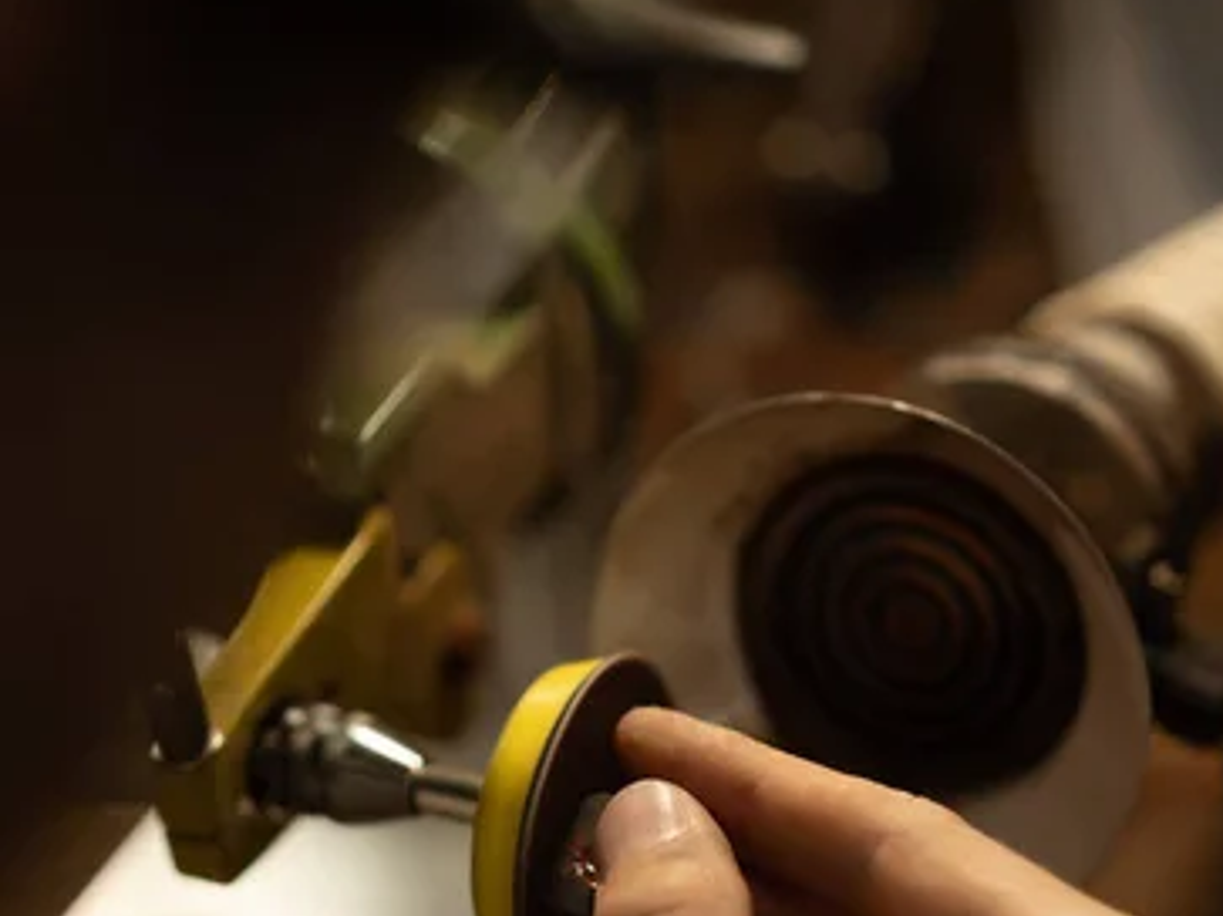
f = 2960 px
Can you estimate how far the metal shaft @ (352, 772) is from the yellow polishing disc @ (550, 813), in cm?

4.7 centimetres.

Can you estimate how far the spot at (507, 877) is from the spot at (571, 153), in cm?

20.6 centimetres.

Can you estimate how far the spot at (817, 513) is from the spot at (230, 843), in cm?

12.7 centimetres.

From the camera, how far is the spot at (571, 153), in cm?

63.7 centimetres.

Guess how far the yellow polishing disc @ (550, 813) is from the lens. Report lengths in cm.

50.0 centimetres.

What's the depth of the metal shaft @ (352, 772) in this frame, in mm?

528 millimetres.

